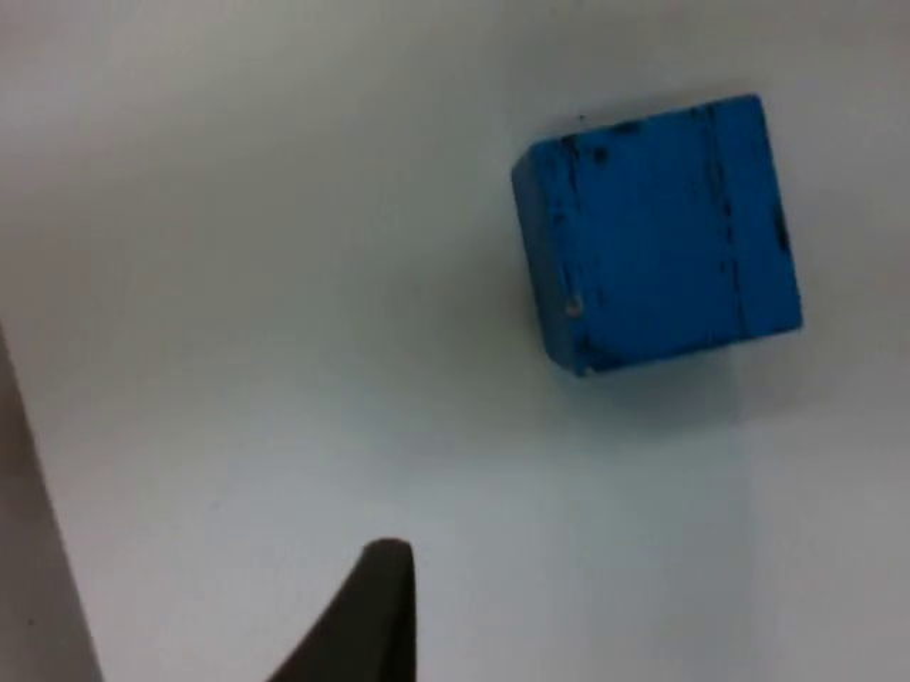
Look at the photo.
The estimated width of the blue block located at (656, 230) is 6.0 cm.
